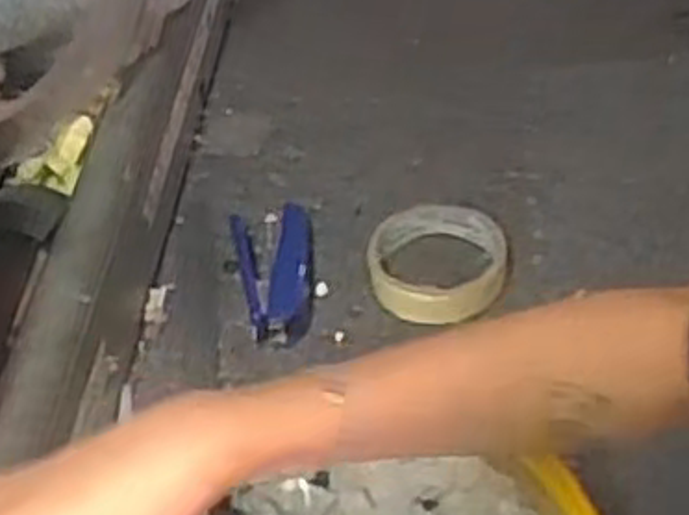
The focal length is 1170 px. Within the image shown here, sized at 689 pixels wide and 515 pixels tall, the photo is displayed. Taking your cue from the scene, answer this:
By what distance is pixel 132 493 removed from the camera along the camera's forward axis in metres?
0.384

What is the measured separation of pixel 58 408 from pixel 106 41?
28.8cm

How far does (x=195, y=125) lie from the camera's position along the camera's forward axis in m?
0.897

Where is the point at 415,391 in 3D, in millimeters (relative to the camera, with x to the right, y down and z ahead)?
(25, 47, 421)

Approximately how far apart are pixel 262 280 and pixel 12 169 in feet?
0.575

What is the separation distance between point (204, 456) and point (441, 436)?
0.302 feet

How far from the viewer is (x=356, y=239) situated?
792 mm

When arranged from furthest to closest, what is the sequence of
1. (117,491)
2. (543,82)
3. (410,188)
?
1. (543,82)
2. (410,188)
3. (117,491)

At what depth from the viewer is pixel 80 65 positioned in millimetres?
778

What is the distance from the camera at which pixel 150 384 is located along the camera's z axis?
694mm

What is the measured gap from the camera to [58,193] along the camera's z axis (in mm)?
752

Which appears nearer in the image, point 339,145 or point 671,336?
point 671,336

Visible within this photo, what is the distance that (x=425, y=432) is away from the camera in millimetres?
431

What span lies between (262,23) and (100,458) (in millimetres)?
648

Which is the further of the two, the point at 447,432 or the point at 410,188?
the point at 410,188

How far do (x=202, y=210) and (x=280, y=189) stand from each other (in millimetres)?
57

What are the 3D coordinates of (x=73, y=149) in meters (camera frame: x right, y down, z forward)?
(-0.176, -0.070, 0.750)

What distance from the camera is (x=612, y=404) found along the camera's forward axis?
1.467 ft

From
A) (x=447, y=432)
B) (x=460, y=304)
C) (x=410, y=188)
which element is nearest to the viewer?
(x=447, y=432)

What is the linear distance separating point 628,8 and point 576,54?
0.231 feet

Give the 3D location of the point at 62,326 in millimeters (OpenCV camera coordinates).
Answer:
(-150, 37, 621)

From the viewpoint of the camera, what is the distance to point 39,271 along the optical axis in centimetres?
70.5

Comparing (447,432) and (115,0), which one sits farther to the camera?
(115,0)
